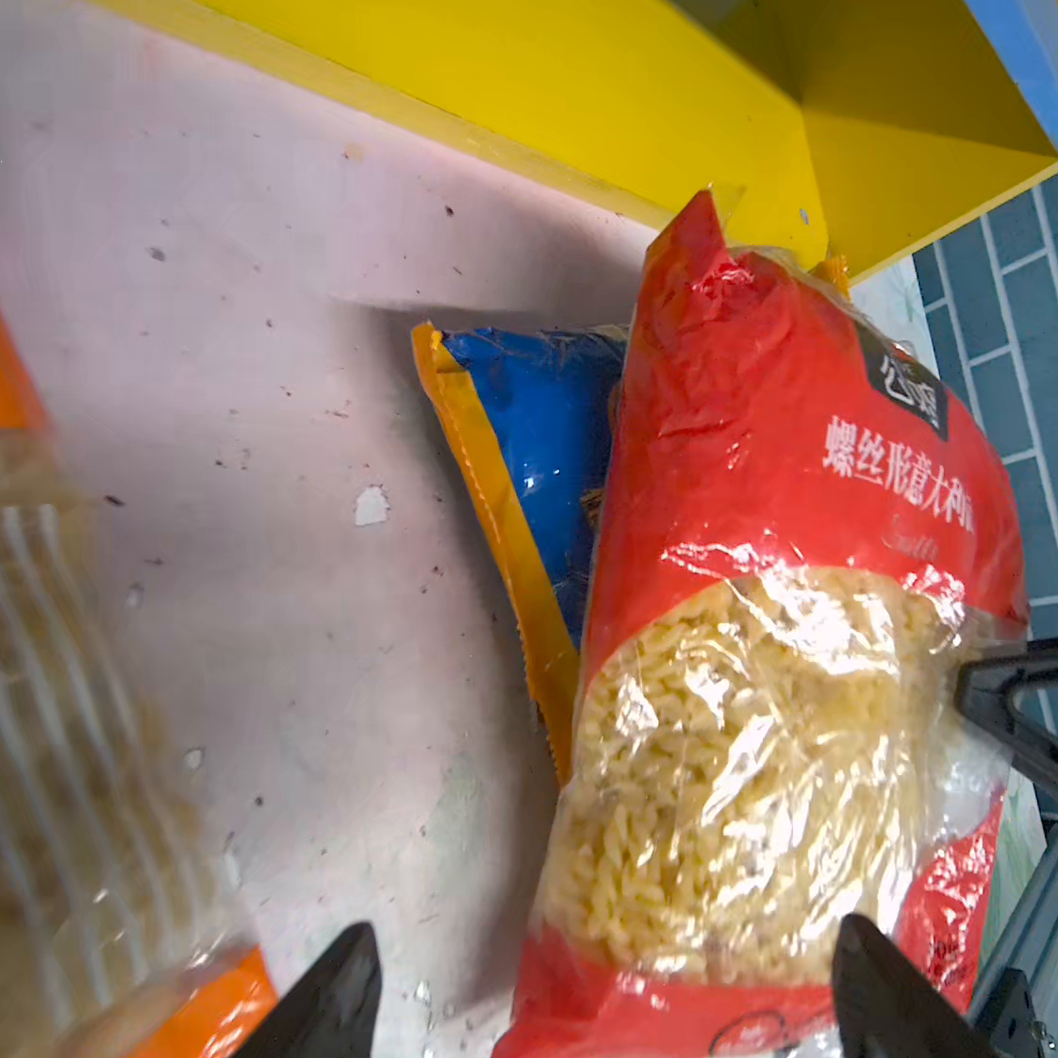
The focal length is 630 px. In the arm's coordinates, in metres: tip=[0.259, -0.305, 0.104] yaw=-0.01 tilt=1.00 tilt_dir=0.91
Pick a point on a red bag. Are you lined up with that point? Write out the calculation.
Red bag: at (781, 791)
Spot straight below the gripper: (337, 876)
Offset right in the image ≈ 0.068 m
Offset up in the image ≈ 0.018 m
Image right, in the arm's axes = (cos(yaw), sin(yaw)) = (cos(-0.01), sin(-0.01)) = (1.000, -0.010)
Image up, in the arm's axes = (-sin(yaw), cos(yaw)) = (0.010, 1.000)
Move = offset right * image right + offset up * image up = 0.068 * (1.000, -0.010) + 0.018 * (0.010, 1.000) = (0.068, 0.017) m
Goal = tip + move = (0.259, -0.305) + (0.068, 0.017) = (0.327, -0.288) m
Distance to move = sqrt(0.068^2 + 0.017^2) = 0.070 m
Lined up (within 0.02 m)? 0.070 >= 0.02, so no
